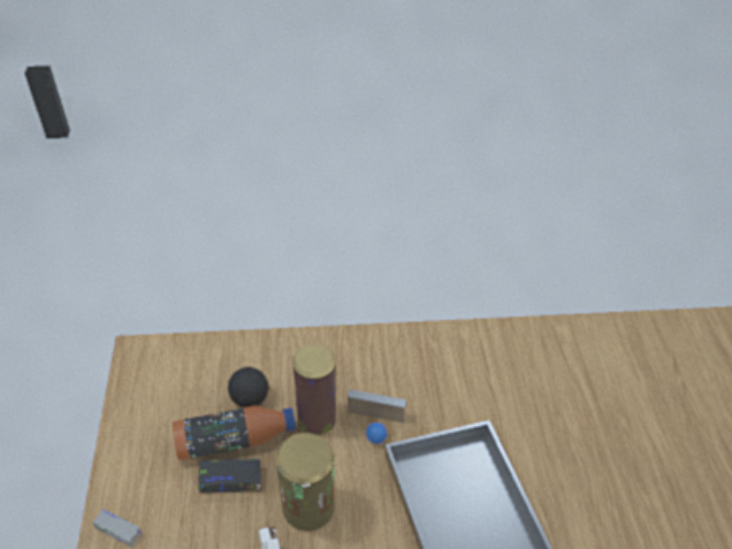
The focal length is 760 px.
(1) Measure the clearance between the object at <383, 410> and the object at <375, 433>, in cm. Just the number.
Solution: 1.9
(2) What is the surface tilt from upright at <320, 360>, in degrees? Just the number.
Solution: 89
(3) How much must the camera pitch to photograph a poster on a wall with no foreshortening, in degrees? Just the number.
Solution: 45
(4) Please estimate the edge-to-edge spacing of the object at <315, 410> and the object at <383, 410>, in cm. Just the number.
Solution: 1.7
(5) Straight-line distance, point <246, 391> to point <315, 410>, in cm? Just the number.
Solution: 10.2
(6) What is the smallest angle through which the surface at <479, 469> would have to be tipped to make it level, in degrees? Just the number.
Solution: 0
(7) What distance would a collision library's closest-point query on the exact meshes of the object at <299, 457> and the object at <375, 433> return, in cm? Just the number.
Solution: 8.5
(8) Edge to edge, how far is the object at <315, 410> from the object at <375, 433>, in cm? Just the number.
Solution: 4.4
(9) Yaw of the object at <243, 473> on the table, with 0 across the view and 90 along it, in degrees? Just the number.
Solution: 4
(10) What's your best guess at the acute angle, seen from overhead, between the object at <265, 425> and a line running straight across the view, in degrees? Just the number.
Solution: 14
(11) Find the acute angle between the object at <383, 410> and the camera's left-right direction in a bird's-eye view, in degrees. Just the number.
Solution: 11
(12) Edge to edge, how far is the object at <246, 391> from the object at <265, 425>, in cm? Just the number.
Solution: 0.8
